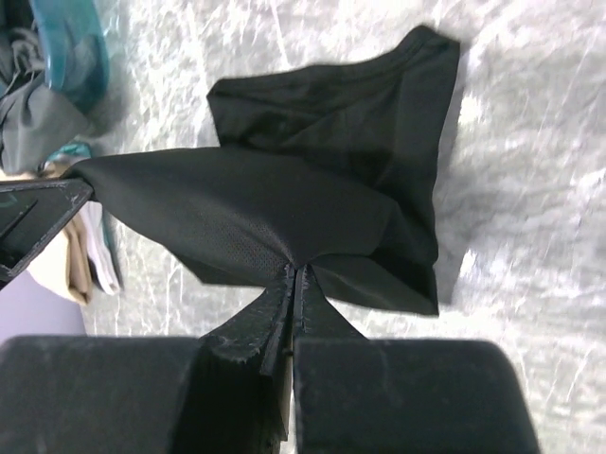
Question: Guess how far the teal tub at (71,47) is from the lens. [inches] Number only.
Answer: 17.7

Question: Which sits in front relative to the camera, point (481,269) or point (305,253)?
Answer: point (305,253)

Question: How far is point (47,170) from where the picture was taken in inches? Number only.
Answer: 20.0

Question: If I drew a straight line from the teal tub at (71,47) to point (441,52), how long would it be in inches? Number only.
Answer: 17.5

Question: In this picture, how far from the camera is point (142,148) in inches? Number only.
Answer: 18.9

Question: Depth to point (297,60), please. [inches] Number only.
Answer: 12.4

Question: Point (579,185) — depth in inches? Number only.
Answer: 8.7

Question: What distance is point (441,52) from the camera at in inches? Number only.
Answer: 9.6

